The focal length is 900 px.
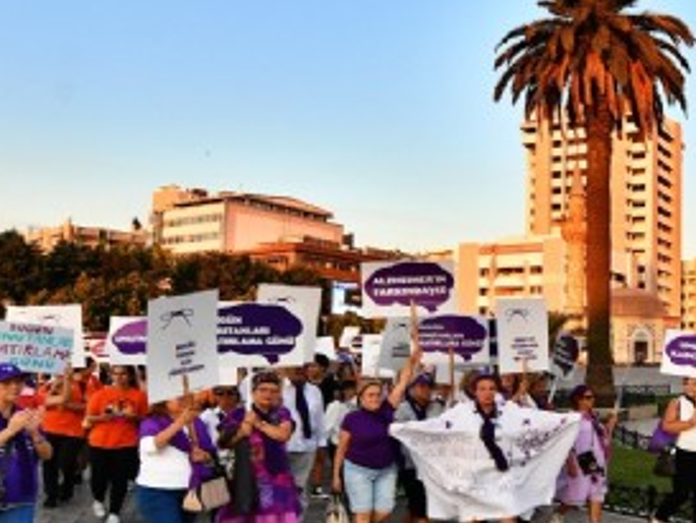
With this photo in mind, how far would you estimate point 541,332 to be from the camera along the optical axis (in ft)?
42.6

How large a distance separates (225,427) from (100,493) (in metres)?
3.90

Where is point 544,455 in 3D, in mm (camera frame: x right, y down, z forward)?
(2204, 2158, 9956)

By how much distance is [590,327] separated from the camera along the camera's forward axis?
29.2 metres

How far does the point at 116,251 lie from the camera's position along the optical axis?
192 feet

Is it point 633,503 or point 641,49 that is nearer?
point 633,503

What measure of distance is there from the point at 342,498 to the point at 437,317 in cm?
311

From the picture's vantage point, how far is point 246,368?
12030 mm

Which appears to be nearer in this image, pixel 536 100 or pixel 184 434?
pixel 184 434

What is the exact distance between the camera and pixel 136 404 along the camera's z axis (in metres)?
12.1

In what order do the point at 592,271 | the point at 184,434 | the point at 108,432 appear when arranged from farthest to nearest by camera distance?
the point at 592,271
the point at 108,432
the point at 184,434

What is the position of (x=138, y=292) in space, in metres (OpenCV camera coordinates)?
(-11.44, 1.63, 52.28)

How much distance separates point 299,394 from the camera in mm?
11688

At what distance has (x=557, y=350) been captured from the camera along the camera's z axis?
22.0 metres

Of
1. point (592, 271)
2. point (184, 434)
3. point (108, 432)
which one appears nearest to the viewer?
point (184, 434)

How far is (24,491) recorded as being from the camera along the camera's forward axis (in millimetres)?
7789

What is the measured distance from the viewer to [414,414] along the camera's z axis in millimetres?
11277

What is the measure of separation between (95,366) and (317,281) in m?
62.7

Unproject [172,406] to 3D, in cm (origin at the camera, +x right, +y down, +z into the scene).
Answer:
(-178, 150, 977)

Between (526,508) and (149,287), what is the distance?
1779 inches

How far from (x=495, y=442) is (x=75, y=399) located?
21.7ft

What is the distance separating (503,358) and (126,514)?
5.49 metres

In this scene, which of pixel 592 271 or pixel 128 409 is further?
pixel 592 271
